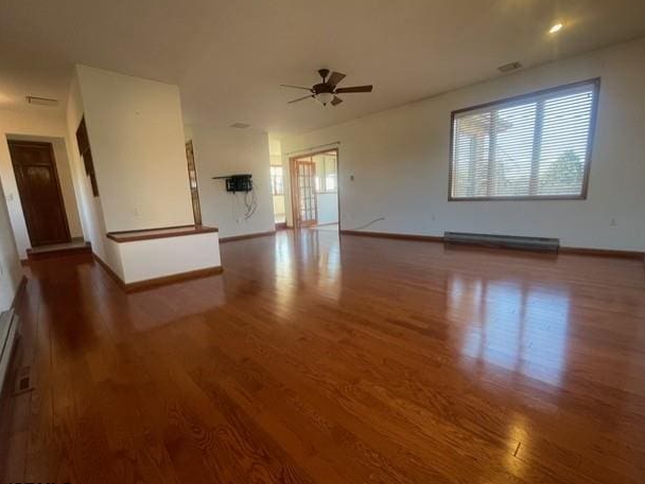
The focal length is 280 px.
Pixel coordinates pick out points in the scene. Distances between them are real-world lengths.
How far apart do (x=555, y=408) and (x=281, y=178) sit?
28.6 ft

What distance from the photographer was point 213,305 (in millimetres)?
2696

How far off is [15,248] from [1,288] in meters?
1.89

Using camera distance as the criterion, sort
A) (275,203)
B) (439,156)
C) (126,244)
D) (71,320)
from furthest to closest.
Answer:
(275,203), (439,156), (126,244), (71,320)

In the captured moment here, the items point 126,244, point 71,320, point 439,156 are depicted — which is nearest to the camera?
point 71,320

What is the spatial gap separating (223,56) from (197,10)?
82 centimetres

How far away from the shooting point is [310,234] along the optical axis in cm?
715

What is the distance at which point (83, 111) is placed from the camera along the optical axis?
3363 millimetres

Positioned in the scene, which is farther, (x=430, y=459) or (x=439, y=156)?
(x=439, y=156)

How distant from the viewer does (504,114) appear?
444cm

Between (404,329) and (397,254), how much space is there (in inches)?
102

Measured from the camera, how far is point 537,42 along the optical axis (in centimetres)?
338

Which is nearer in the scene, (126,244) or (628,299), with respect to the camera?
(628,299)

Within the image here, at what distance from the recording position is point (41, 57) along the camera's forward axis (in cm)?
309

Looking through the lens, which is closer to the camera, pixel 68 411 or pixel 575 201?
pixel 68 411

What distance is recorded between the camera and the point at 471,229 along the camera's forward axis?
5014 millimetres

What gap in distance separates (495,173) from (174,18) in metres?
4.80

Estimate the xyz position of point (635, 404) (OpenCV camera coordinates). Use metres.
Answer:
(1.47, 0.76, 1.31)

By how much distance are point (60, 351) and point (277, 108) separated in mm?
4798

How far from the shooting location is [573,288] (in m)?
2.77

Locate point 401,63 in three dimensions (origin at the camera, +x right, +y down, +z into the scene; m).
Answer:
(1.04, -2.36, 3.72)

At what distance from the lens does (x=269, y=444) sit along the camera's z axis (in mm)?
1154

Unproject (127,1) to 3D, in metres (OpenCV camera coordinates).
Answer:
(-1.61, -1.99, 2.33)
